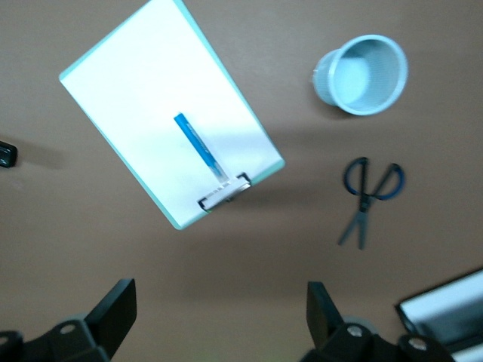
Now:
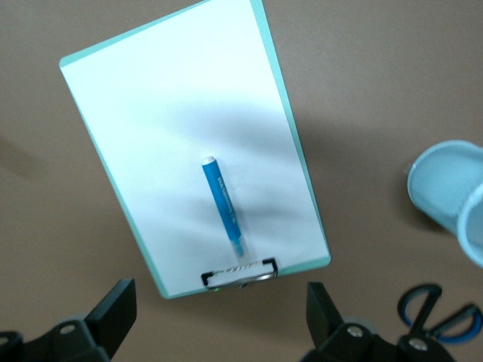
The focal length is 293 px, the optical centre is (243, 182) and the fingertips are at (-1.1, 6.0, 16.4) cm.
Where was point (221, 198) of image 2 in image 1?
[193, 137]
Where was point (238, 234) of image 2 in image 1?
[213, 160]
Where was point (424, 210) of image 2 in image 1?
[333, 103]
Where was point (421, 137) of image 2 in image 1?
[315, 53]
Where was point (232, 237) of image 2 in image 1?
[209, 164]
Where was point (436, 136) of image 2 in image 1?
[325, 48]
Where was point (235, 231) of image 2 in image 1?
[210, 159]
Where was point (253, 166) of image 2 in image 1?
[208, 109]
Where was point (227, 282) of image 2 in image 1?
[218, 201]
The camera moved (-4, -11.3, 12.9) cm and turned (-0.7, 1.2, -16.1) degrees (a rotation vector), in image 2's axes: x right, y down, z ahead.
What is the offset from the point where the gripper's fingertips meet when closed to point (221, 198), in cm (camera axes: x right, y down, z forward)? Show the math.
Same point in image 1: (193, 137)
Lens distortion: small
With the camera's turn undone = (193, 137) rotated by (0.7, -1.2, 16.1) degrees = (202, 120)
Disparity in y = 120 - 198 = -78 px
Pixels from centre = 120 - 182 = -62 px
Depth = (focal length * move down - pixels from centre * move ahead) / disparity = (293 * (-11.3) - (-62) * 12.9) / (-78) = (-3310.9 - (-799.8)) / (-78) = -2511.1 / (-78) = 32.2 cm
Right of the camera = (x - centre x) * depth / focal length = (221 - 243) * 32.2 / 293 = -2.4 cm
Down from the camera = (y - centre y) * depth / focal length = (198 - 182) * 32.2 / 293 = 1.8 cm
Offset = (right, down, depth) - fingertips = (-2.4, 1.8, 32.2) - (-1.1, 6.0, 16.4) = (-1.3, -4.2, 15.8) cm
If I closed now, would that point be between the fingertips? no
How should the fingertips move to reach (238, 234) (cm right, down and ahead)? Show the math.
Same point in image 1: (213, 160)
Lens distortion: small
With the camera's turn undone = (213, 160) rotated by (0.7, -1.2, 16.1) degrees = (215, 148)
Disparity in y = 148 - 234 = -86 px
Pixels from centre = 148 - 182 = -34 px
Depth = (focal length * move down - pixels from centre * move ahead) / disparity = (293 * (-11.3) - (-34) * 12.9) / (-86) = (-3310.9 - (-438.6)) / (-86) = -2872.3 / (-86) = 33.4 cm
Right of the camera = (x - centre x) * depth / focal length = (238 - 243) * 33.4 / 293 = -0.6 cm
Down from the camera = (y - centre y) * depth / focal length = (234 - 182) * 33.4 / 293 = 5.9 cm
Offset = (right, down, depth) - fingertips = (-0.6, 5.9, 33.4) - (-1.1, 6.0, 16.4) = (0.5, -0.1, 17.0) cm
If I closed now, would that point be between the fingertips? no
